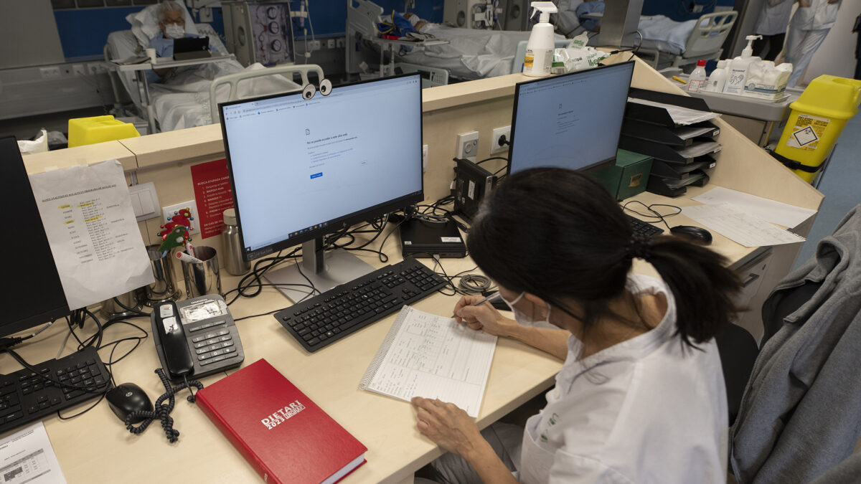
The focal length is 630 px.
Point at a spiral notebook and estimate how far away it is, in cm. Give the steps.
Pixel: (431, 361)
Endpoints: (374, 358), (488, 364)
Span in the image = √((488 − 374)² + (364 − 358)²) = 114 px
True span ≈ 23.7 cm
Distance from the camera = focal length × true span ÷ span in the image = 630 × 23.7 ÷ 114 = 131.0 cm
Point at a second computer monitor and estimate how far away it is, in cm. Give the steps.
Pixel: (569, 119)
Endpoints: (509, 153), (630, 82)
Span in the image = √((630 − 509)² + (153 − 82)²) = 140 px
True span ≈ 41.4 cm
Distance from the camera = focal length × true span ÷ span in the image = 630 × 41.4 ÷ 140 = 186.3 cm
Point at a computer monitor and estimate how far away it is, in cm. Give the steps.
Pixel: (321, 171)
Endpoints: (244, 247), (419, 76)
Span in the image = √((419 − 244)² + (247 − 76)²) = 245 px
True span ≈ 56.3 cm
Distance from the camera = focal length × true span ÷ span in the image = 630 × 56.3 ÷ 245 = 144.8 cm
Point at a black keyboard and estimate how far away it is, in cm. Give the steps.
Pixel: (357, 302)
Endpoints: (287, 330), (435, 273)
Span in the image = √((435 − 287)² + (330 − 273)²) = 159 px
True span ≈ 36.6 cm
Distance from the camera = focal length × true span ÷ span in the image = 630 × 36.6 ÷ 159 = 145.0 cm
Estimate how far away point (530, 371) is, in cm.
131.1
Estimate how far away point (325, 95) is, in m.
1.381
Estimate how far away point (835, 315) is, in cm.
121.9
